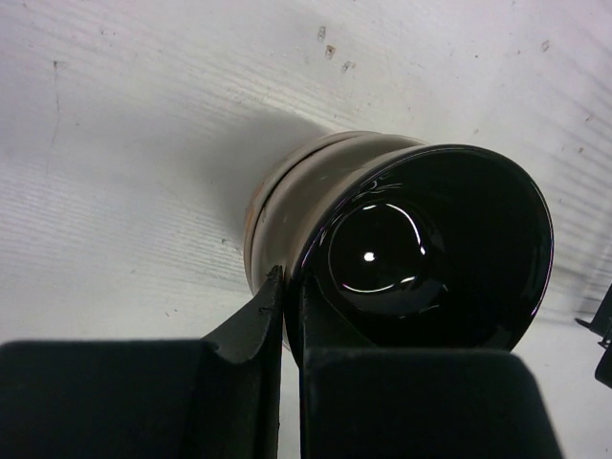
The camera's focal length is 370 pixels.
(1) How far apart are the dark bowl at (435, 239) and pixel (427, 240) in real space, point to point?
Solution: 0.5 centimetres
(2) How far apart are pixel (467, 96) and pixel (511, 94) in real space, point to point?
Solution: 4.4 centimetres
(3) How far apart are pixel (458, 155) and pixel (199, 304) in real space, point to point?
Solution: 18.3 centimetres
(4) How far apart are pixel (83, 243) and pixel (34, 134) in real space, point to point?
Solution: 6.1 centimetres
